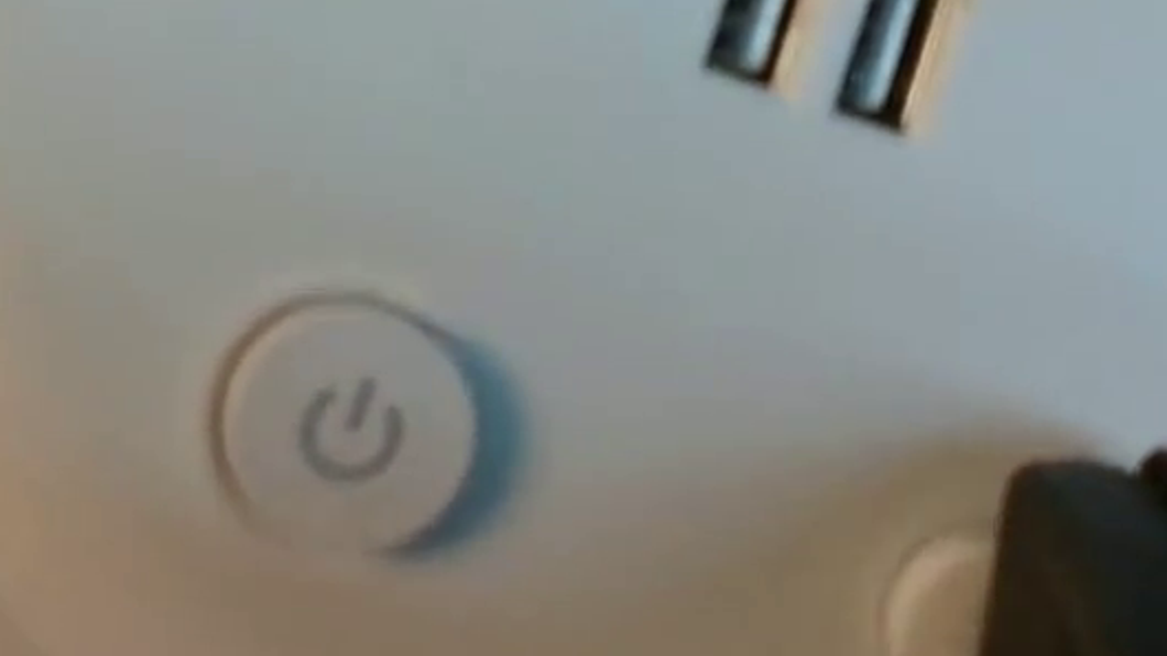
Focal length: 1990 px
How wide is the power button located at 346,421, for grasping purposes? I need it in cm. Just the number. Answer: 1.5
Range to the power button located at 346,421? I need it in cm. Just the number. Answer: 11.5
